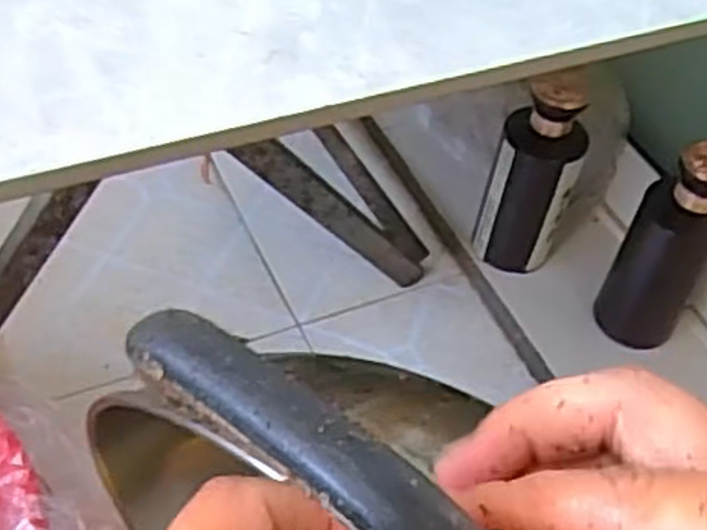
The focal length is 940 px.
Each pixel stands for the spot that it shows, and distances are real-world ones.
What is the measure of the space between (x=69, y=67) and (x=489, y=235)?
66.8 cm

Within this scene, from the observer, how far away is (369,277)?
3.135ft

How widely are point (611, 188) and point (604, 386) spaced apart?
0.86m

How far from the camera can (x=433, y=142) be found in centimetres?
107.2

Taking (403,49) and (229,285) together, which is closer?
(403,49)

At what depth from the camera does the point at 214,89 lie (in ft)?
1.05

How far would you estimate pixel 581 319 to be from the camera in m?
0.97

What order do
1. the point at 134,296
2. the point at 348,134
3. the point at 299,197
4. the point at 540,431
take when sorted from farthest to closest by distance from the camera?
1. the point at 348,134
2. the point at 134,296
3. the point at 299,197
4. the point at 540,431

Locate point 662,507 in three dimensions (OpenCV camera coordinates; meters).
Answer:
(0.061, 0.048, 0.185)

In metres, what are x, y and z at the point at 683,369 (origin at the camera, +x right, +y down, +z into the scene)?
(0.312, 0.099, 0.892)

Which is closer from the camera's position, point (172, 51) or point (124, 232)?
point (172, 51)

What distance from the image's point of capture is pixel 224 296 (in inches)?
36.13

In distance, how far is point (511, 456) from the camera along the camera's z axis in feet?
0.71

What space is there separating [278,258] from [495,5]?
60.8 cm

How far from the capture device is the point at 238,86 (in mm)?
323

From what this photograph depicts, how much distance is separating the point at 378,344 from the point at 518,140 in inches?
9.20

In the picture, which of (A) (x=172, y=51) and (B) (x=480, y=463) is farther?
(A) (x=172, y=51)

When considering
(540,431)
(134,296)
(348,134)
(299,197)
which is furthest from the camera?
(348,134)

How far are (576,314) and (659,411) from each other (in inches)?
30.73

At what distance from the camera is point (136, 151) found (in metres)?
0.30

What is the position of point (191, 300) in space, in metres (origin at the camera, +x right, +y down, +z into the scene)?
(-0.158, 0.035, 0.911)

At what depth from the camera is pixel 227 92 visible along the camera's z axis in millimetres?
320

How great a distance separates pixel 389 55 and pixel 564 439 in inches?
7.01
